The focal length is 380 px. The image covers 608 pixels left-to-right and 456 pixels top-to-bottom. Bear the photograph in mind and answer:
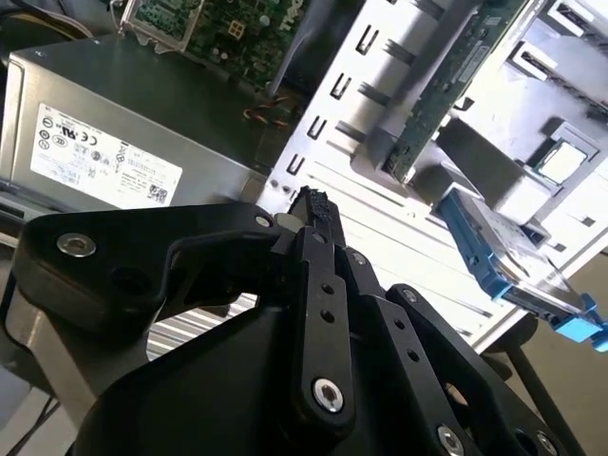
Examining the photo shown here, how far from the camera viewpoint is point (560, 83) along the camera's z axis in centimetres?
32.1

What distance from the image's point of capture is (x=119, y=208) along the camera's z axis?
22.6 centimetres

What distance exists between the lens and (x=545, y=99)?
0.333 m

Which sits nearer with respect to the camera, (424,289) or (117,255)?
(117,255)

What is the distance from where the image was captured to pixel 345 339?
0.254ft

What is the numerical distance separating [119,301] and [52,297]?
0.48 inches

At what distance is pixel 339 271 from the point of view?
120 mm

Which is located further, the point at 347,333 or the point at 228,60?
the point at 228,60

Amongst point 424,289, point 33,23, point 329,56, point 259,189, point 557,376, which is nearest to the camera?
point 329,56

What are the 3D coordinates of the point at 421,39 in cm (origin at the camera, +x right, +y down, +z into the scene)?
(10.0, -15.9, 31.6)

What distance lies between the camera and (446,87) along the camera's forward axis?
27.9 centimetres

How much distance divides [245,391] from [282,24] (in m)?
0.303

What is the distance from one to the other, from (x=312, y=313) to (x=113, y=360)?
0.126 ft

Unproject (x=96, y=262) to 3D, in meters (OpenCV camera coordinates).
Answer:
(-0.038, 0.007, 0.069)

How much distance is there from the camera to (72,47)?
22.0cm

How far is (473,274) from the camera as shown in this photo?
274mm

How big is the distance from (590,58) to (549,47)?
0.122 feet

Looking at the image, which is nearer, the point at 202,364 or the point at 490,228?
the point at 202,364

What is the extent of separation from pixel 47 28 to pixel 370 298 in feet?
1.176

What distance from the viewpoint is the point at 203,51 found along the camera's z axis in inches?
12.15

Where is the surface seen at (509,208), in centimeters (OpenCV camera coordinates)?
(13.1, -1.2, 23.6)

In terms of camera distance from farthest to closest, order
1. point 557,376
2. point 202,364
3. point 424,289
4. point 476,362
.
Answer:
1. point 557,376
2. point 424,289
3. point 476,362
4. point 202,364

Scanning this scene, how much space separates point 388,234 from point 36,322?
380 millimetres
